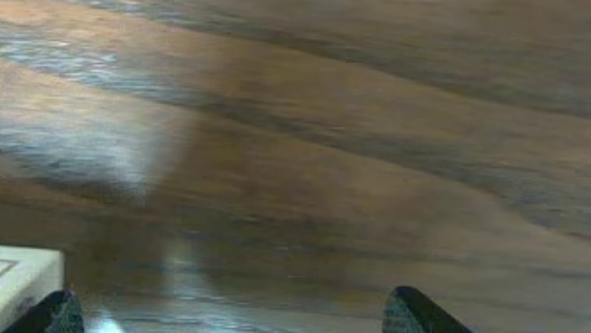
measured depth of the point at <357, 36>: 102 mm
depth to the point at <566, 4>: 104 mm
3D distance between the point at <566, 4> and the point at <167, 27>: 69 mm
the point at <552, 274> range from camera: 111 mm
